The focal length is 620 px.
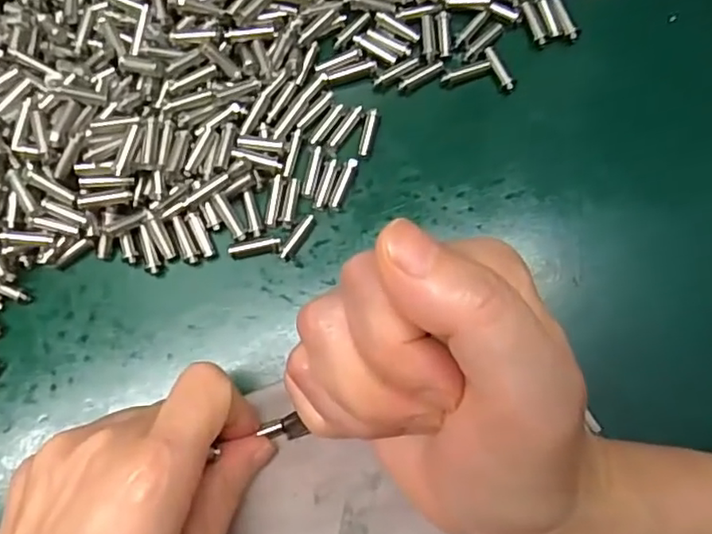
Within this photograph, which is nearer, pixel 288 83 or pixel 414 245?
pixel 414 245

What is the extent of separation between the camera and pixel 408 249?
5.30 inches

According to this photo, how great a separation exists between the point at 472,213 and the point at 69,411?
0.176 m

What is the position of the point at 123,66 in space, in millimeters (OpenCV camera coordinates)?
(-93, -80, 243)

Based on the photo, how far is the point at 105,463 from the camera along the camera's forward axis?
0.175 m

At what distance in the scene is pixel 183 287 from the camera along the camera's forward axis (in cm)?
24.6

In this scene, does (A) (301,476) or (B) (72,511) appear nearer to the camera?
(B) (72,511)

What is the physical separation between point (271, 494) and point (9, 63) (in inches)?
7.83

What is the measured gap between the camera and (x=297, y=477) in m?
0.229

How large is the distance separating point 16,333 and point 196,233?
82 millimetres

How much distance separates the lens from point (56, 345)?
241 millimetres

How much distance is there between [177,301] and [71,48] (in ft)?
0.375

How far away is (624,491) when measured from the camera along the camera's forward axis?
165 millimetres

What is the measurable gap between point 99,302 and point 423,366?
0.514ft

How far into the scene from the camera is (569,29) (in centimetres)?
26.3

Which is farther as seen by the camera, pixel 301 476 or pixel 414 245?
pixel 301 476

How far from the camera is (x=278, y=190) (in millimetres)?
251

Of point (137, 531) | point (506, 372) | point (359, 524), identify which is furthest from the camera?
point (359, 524)

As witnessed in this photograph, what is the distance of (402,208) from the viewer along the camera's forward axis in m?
0.255

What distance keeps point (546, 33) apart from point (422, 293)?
178 mm

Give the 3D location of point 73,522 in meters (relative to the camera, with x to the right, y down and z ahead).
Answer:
(-0.078, 0.070, 0.169)

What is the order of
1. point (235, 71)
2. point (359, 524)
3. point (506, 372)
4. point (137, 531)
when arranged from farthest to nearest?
1. point (235, 71)
2. point (359, 524)
3. point (137, 531)
4. point (506, 372)

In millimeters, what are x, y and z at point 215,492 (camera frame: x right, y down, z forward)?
(-46, 74, 204)
